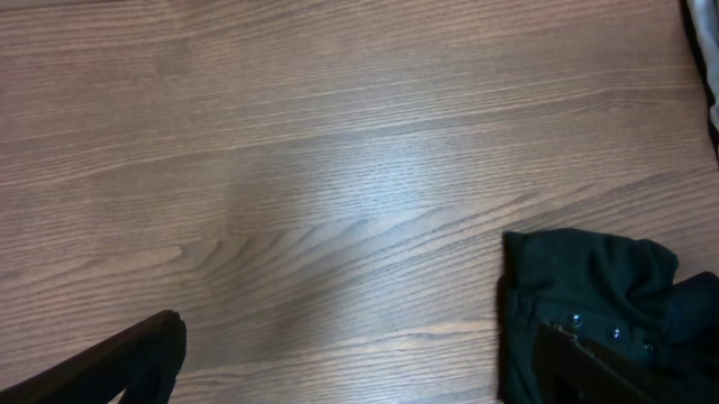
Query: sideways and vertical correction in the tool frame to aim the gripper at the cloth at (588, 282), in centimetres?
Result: right: 23 cm / down: 16 cm
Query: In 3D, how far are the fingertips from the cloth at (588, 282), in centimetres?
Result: approx 35 cm
